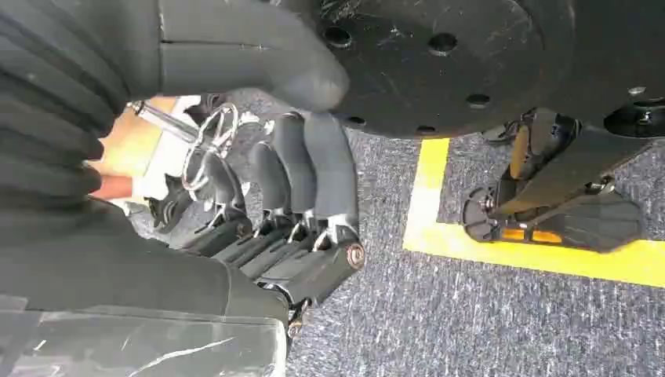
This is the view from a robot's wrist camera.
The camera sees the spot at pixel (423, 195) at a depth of 694 mm.
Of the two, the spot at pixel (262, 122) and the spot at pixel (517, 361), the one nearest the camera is the spot at pixel (517, 361).
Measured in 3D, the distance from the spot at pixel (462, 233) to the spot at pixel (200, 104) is 1202 mm.
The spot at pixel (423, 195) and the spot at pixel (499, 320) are 264 mm apart.
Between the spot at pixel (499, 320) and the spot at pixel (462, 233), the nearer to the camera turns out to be the spot at pixel (499, 320).
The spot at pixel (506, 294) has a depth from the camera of 541 mm.
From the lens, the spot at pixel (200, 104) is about 1412 mm away.
